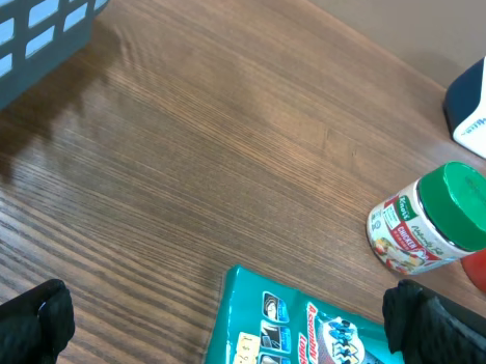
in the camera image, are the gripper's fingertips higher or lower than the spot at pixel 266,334 Higher
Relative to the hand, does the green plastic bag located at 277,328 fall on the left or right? right
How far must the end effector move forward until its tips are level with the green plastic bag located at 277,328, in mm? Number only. 68
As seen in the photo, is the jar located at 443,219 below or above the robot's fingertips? Above
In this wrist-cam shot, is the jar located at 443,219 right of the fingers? Yes
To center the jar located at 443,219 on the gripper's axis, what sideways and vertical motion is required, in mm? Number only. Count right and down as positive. [150, 59]
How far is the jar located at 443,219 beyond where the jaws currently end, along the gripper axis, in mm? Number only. 131
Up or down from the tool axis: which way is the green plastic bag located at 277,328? down
